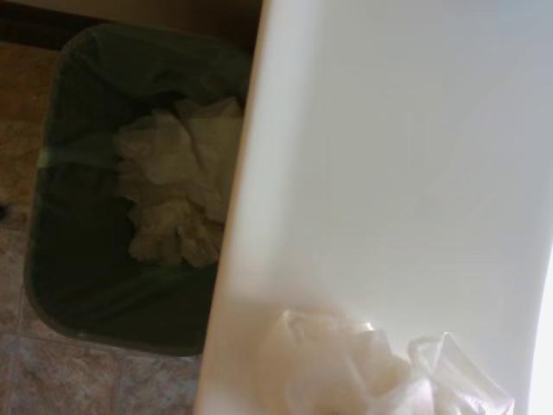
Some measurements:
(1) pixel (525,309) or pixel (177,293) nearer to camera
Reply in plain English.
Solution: Pixel (525,309) is in front.
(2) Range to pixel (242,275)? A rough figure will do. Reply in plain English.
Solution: About 16 centimeters.
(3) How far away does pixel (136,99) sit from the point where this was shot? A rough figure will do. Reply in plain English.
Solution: It's 77 centimeters away.
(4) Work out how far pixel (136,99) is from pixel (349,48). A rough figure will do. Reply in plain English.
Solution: Just about 66 centimeters.
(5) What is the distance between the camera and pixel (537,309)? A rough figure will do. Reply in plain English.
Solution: It's about 17 centimeters away.
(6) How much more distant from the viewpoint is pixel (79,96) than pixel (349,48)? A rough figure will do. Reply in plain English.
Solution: Approximately 50 centimeters.
